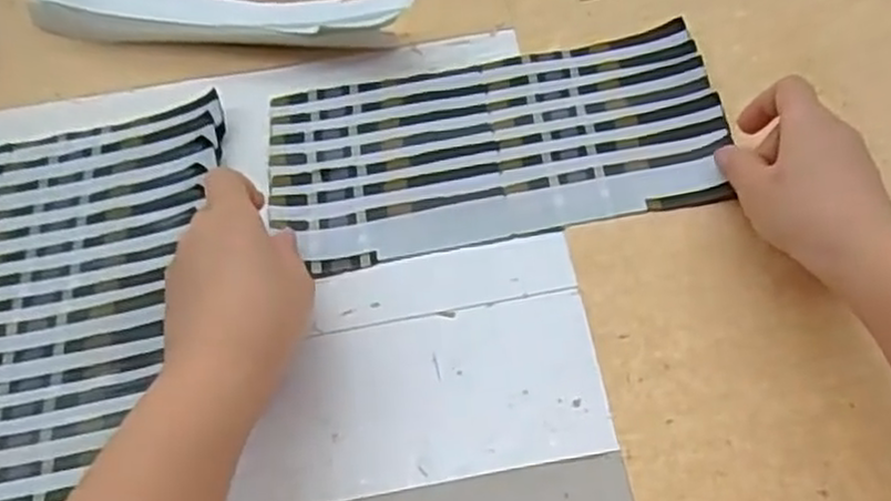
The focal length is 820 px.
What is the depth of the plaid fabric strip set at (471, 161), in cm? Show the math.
Endpoints: (267, 194), (721, 105)
Actual span ≈ 26.8 cm
Span in pixels = √((721 - 267)² + (194 - 105)²) = 463 px
Distance = focal length · actual span / span in pixels = 820 · 26.8 / 463 = 47.5 cm
